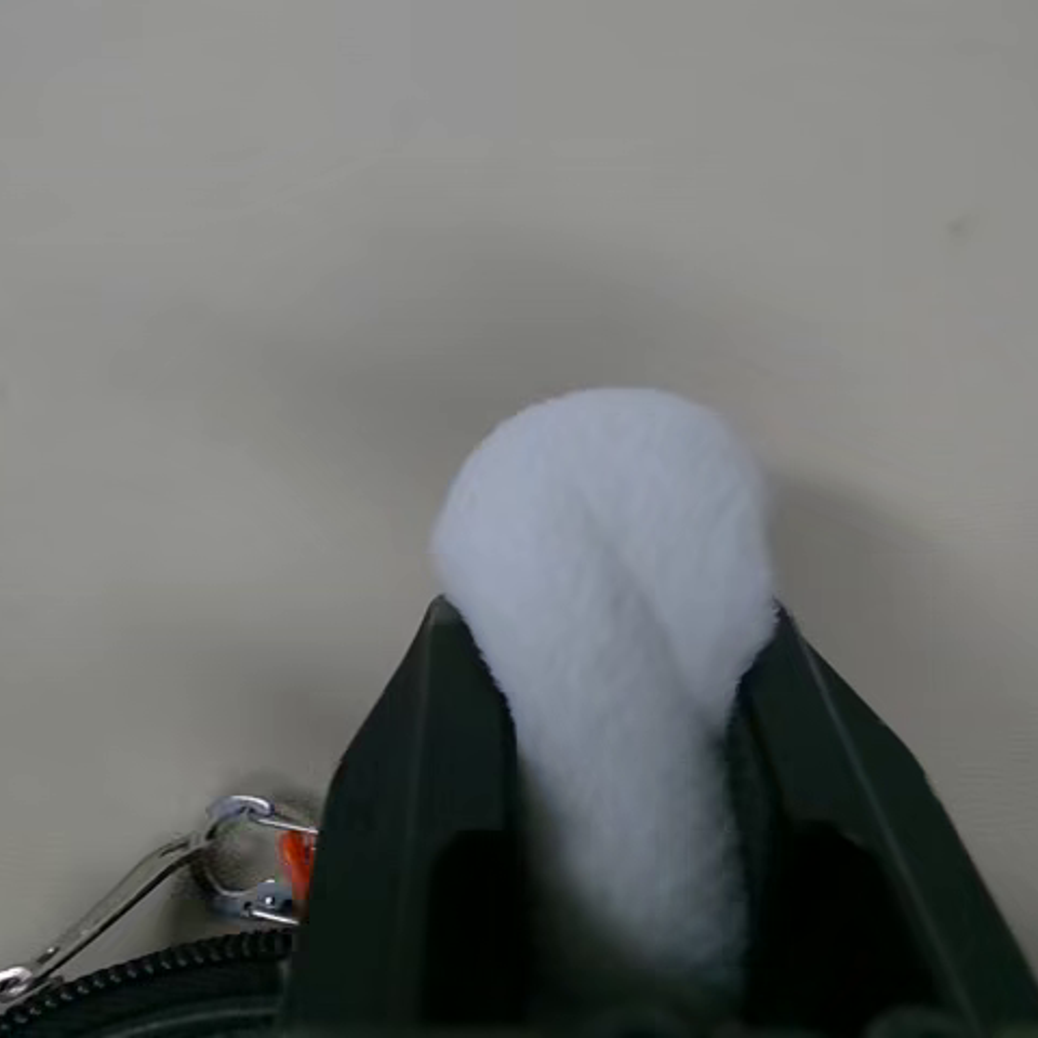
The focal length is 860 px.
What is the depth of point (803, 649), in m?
0.069
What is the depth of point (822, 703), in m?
0.063
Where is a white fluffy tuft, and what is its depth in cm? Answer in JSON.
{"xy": [604, 522], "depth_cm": 7.0}
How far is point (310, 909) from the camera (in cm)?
5.4
